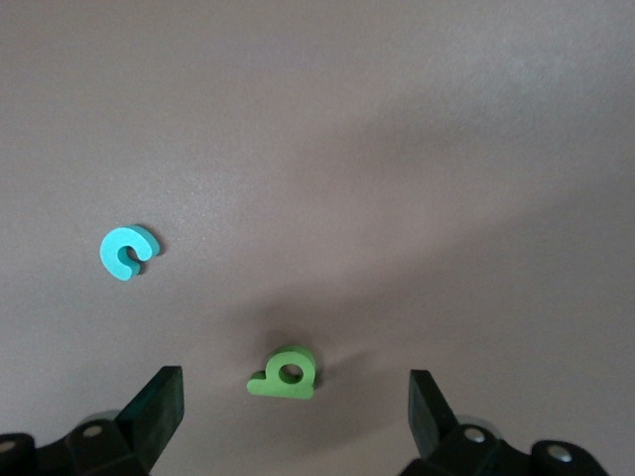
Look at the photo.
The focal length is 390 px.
What distance separates the surface at 606,130 from the green letter at 286,375, in centimetres? Just the number. -> 18.3
Quick one: depth of the green letter at 286,375, in centimetres? Just the number. -> 18.9
Please compare the surface at 57,457 and the surface at 74,384 and say which is nearer to the camera. -> surface at 57,457
Please tell me the depth of the surface at 490,186 as seen from the camera. [centimetres] Just the number. -> 17.1
How far does the surface at 560,201 sit from the surface at 533,346, in centimetres? Just the number. -> 6.9
Compute the depth of the surface at 533,346 in camera coordinates. [centimetres] Just the number. -> 18.2
